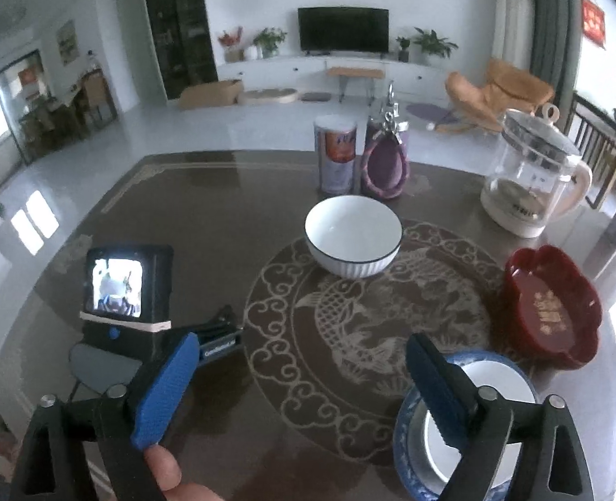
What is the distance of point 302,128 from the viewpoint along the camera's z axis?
1.915 metres

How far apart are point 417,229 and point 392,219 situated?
9.1 cm

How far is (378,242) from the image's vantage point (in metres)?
0.332

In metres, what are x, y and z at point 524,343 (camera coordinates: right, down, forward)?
(0.238, 0.099, 0.220)

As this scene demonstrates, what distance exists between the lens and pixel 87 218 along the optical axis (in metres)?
0.469

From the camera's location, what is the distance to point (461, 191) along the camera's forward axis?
1.496 ft

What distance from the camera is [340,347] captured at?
27.6 centimetres

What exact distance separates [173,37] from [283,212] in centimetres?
329.4

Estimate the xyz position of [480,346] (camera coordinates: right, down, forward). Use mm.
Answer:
(199, 109, 259)

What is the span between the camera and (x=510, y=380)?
0.172 m

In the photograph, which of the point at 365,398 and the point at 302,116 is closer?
the point at 365,398

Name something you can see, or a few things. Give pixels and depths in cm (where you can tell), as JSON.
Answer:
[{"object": "bench", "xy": [356, 74], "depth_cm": 209.6}, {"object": "jar", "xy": [386, 161], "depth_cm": 37.9}, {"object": "canister", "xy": [335, 155], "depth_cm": 39.1}, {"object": "kettle", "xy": [532, 176]}, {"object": "blue-rimmed plate", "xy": [439, 448], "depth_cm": 14.8}, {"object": "bowl", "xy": [353, 235], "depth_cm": 35.2}]

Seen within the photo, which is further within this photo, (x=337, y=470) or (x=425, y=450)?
(x=337, y=470)

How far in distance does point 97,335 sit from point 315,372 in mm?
208

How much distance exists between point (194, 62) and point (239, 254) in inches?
125.03

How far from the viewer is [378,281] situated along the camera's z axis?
1.087ft

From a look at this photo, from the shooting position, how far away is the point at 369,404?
233 mm

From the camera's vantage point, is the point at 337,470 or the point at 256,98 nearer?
the point at 337,470
